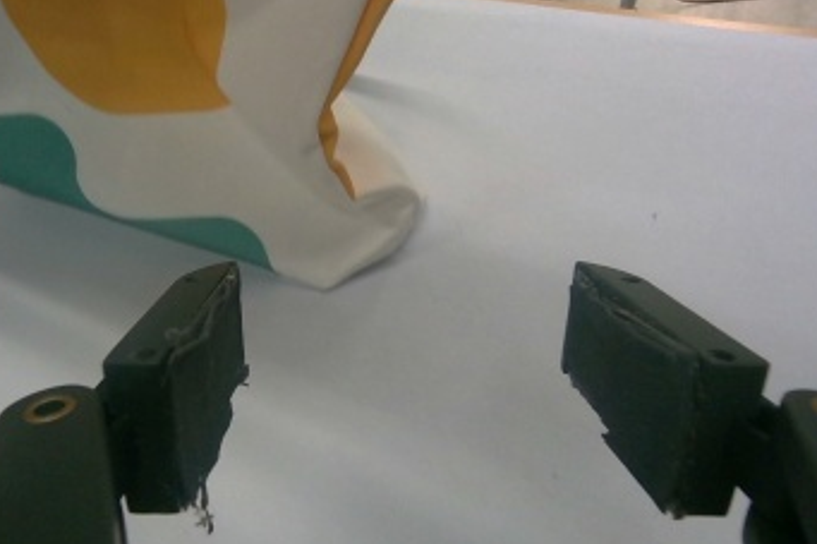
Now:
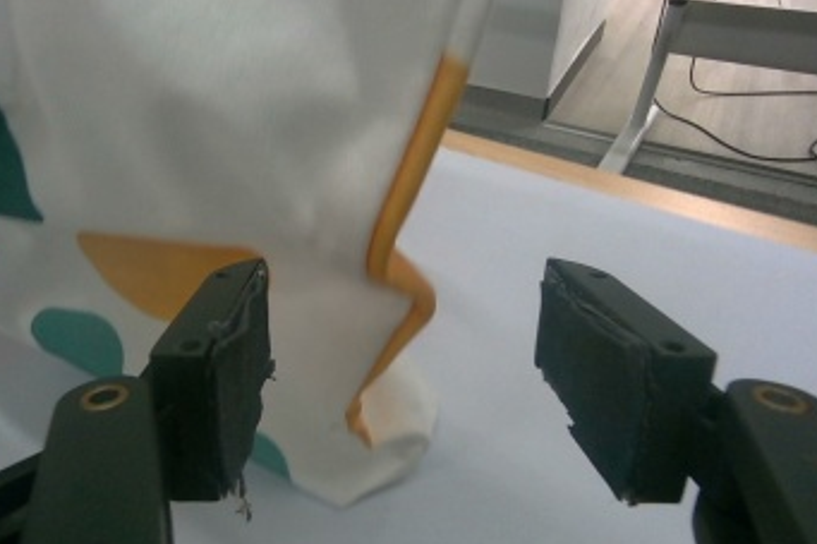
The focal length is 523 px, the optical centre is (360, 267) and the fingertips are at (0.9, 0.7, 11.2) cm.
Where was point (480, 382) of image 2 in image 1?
[471, 174]
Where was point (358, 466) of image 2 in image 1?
[342, 242]
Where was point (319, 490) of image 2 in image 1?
[301, 273]
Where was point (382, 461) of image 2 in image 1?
[368, 233]
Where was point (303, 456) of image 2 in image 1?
[282, 239]
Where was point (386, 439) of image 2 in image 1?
[371, 191]
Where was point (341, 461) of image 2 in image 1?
[323, 239]
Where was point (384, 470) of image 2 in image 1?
[372, 244]
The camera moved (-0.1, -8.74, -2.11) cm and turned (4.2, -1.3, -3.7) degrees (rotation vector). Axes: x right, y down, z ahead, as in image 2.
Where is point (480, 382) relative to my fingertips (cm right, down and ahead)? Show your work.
In image 1: (471, 174)
Lens distortion: small
Without the rotation = (471, 174) rotated by (-4.2, 1.3, 3.7) degrees = (487, 220)
Shift in y = 220 − 382 = -162 px
Pixels from centre = 220 − 267 = -47 px
Depth = (focal length × move down − pixels from centre × move ahead) ÷ shift = (523 × (-8.74) − (-47) × (-2.11)) ÷ (-162) = (-4571.02 − 99.17) ÷ (-162) = -4670.19 ÷ (-162) = 28.8 cm
Right of the camera = (x − centre x) × depth ÷ focal length = (480 − 360) × 28.8 ÷ 523 = 6.6 cm
Down from the camera = (y − centre y) × depth ÷ focal length = (382 − 267) × 28.8 ÷ 523 = 6.3 cm
Offset = (right, down, depth) − fingertips = (6.6, 6.3, 28.8) − (0.9, 0.7, 11.2) = (5.7, 5.6, 17.6) cm
If I closed now, would that point be between the fingertips? no
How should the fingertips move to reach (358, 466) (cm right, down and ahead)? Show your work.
In image 1: (342, 242)
Lens distortion: small
Without the rotation = (342, 242) rotated by (-4.2, 1.3, 3.7) degrees = (354, 280)
Shift in y = 280 − 466 = -186 px
Pixels from centre = 280 − 267 = 13 px
Depth = (focal length × move down − pixels from centre × move ahead) ÷ shift = (523 × (-8.74) − 13 × (-2.11)) ÷ (-186) = (-4571.02 − (-27.43)) ÷ (-186) = -4543.59 ÷ (-186) = 24.4 cm
Right of the camera = (x − centre x) × depth ÷ focal length = (358 − 360) × 24.4 ÷ 523 = -0.1 cm
Down from the camera = (y − centre y) × depth ÷ focal length = (466 − 267) × 24.4 ÷ 523 = 9.3 cm
Offset = (right, down, depth) − fingertips = (-0.1, 9.3, 24.4) − (0.9, 0.7, 11.2) = (-1.0, 8.6, 13.2) cm
If I closed now, would that point be between the fingertips? no
